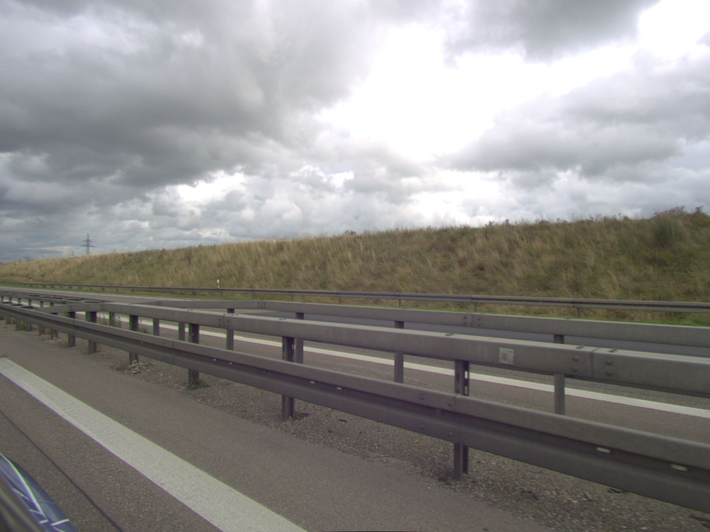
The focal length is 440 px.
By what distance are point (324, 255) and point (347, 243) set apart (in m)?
2.46

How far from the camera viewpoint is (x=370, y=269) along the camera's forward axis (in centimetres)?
3494

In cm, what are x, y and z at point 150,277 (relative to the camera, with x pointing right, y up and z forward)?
(-2700, -144, 5987)

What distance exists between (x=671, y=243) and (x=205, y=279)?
42861 mm

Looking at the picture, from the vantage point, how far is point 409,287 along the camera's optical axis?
30.0 metres

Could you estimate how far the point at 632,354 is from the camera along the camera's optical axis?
232 cm

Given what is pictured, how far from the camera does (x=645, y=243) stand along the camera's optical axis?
24385mm

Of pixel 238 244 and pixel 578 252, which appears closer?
pixel 578 252

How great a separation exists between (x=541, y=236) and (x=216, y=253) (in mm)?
40088

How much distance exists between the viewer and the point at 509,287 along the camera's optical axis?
25.6m

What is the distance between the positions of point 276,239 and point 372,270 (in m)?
21.0

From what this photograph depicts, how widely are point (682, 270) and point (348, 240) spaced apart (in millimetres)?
26932

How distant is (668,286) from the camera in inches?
820

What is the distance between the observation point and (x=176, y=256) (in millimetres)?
65370

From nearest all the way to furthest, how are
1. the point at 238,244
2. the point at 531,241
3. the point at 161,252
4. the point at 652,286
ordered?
the point at 652,286, the point at 531,241, the point at 238,244, the point at 161,252

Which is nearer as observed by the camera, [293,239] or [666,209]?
[666,209]

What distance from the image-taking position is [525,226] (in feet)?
101

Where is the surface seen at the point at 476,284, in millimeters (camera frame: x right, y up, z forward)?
(7564, -1137, 27174)

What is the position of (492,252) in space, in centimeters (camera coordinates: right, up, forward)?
(929, 91, 2954)

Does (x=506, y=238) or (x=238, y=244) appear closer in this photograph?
(x=506, y=238)

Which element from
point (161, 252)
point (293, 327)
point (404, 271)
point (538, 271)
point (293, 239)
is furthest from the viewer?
point (161, 252)

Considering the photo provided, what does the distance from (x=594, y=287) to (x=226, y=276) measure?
35.7 m

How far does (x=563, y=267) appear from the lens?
2523 centimetres
